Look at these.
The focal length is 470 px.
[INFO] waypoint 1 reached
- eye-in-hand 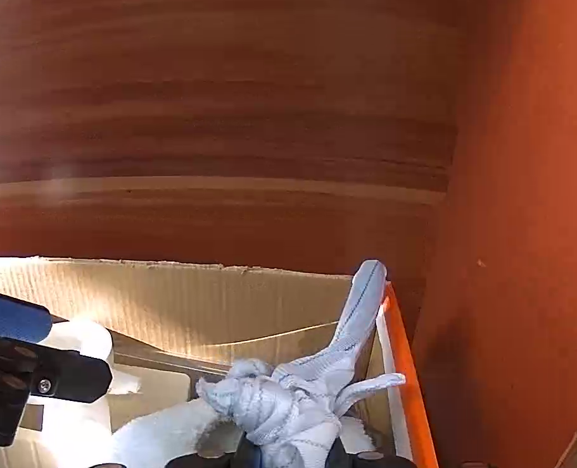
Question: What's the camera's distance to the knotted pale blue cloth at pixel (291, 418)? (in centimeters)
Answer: 10.4 cm

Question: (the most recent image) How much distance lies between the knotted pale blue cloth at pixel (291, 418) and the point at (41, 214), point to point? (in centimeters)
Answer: 31.1 cm

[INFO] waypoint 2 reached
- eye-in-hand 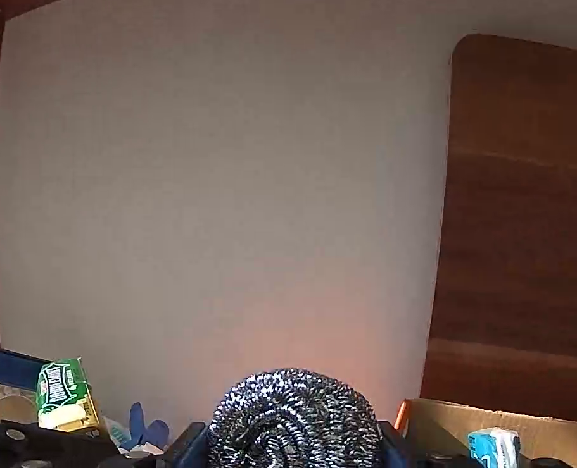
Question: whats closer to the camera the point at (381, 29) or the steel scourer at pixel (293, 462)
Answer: The steel scourer at pixel (293, 462)

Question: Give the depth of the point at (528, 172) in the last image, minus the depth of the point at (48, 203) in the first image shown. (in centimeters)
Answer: -5.4 cm

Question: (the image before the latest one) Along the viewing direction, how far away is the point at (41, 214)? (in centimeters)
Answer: 33.8 cm

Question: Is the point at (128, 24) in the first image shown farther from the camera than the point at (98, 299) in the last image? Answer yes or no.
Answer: No

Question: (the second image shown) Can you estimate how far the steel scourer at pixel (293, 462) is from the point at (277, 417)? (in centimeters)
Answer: 1.1 cm

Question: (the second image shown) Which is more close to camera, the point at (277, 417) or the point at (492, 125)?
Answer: The point at (277, 417)

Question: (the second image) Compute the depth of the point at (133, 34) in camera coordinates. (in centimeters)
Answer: 38.6 cm

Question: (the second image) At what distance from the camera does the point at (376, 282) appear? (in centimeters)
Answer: 33.1 cm

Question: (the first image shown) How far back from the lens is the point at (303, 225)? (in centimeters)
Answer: 35.7 cm

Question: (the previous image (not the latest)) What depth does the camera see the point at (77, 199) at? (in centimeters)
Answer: 33.8 cm

